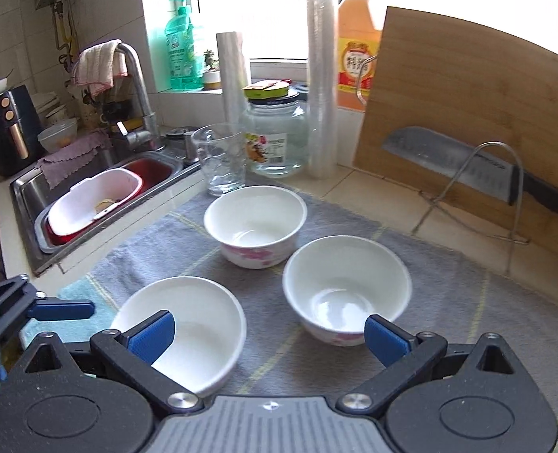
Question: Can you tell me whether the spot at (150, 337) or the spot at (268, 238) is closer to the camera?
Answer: the spot at (150, 337)

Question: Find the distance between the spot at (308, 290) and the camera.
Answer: 277 millimetres

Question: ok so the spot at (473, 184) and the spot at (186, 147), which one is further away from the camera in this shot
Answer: the spot at (186, 147)

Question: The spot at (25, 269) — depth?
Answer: 347 millimetres

